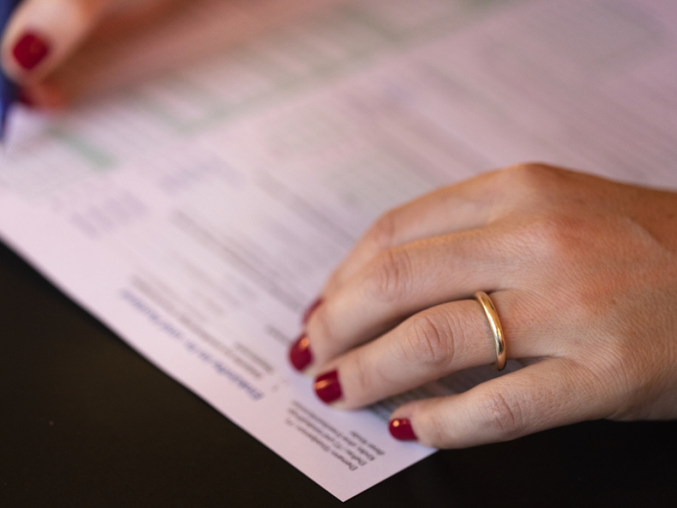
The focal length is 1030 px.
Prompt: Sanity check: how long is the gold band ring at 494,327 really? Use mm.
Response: Around 19 mm

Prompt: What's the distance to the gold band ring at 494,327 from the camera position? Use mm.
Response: Around 253 mm

